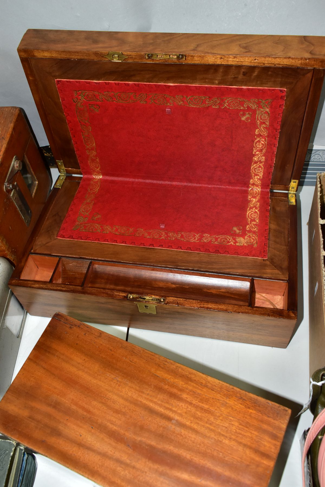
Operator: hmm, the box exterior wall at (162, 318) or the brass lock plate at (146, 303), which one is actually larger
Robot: The box exterior wall.
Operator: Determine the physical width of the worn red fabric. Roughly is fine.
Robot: 28 cm.
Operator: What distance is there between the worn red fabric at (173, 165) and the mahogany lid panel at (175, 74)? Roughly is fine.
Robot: 15 cm.
